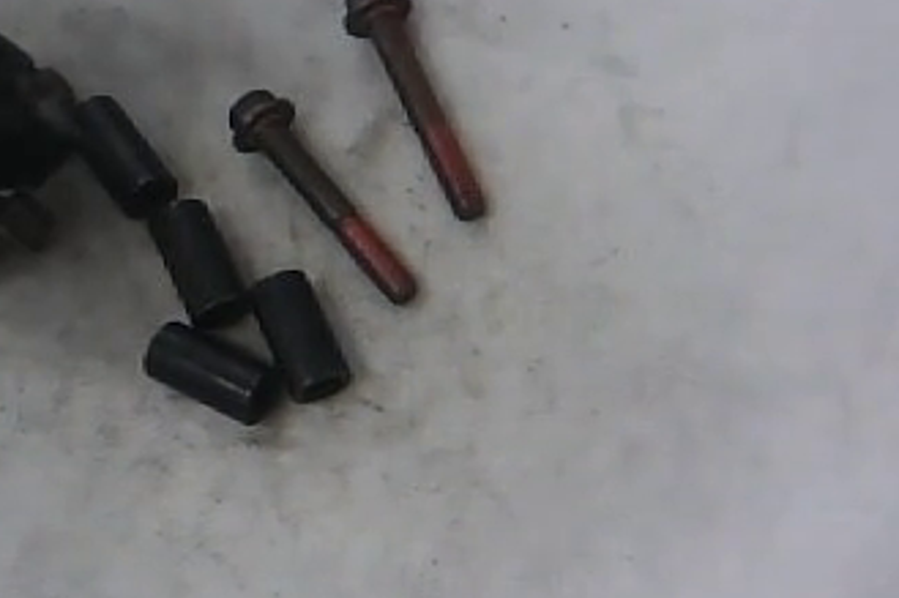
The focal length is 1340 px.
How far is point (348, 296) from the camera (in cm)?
38.0
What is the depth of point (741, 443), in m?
0.351
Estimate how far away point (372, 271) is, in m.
0.373
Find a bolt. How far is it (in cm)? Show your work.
Pixel: (263, 118)
Edges: (239, 102), (416, 280)
Size in the image = sqrt((416 - 239)**2 + (280 - 102)**2) = 251 px
Actual size ~ 7.2 cm
Distance = focal length * actual size / size in the image = 1340 * 7.2 / 251 = 38.4 cm
